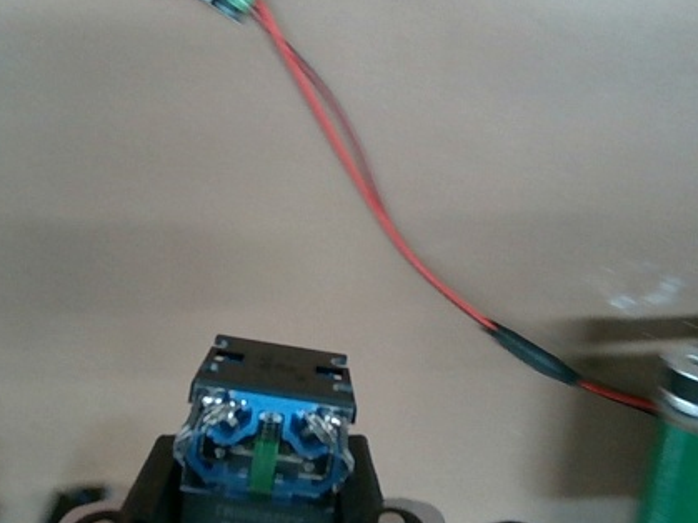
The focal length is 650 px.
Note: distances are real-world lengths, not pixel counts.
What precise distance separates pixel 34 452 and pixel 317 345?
16.1 cm

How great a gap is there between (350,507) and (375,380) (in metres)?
0.213

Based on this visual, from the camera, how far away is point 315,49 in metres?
0.271

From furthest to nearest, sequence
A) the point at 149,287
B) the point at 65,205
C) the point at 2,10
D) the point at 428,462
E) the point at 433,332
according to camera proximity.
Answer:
the point at 428,462 > the point at 433,332 > the point at 149,287 > the point at 65,205 > the point at 2,10

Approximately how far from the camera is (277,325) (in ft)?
1.053

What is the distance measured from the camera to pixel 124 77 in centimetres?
26.5

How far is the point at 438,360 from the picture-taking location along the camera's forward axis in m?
0.340

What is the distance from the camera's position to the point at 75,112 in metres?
0.268

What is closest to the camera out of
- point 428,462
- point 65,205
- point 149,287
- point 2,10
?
point 2,10

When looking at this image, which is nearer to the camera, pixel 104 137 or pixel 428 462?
pixel 104 137

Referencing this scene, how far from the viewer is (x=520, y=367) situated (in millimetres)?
347

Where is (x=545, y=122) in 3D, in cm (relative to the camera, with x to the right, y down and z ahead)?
(8.9, -6.3, 29.6)

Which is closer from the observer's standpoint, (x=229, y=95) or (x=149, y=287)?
(x=229, y=95)

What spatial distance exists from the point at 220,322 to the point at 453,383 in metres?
0.126

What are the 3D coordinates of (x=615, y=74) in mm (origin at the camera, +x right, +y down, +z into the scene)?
(118, -84, 291)

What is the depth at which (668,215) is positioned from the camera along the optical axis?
0.322 m

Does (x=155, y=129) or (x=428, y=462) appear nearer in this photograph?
(x=155, y=129)

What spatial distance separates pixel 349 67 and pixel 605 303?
0.583ft

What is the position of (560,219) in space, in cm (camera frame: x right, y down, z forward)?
(10.1, -2.1, 31.6)

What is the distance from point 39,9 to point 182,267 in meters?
0.128

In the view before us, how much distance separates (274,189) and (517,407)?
0.178 metres

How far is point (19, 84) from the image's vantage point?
260 mm

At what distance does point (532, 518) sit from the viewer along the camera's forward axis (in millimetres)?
389
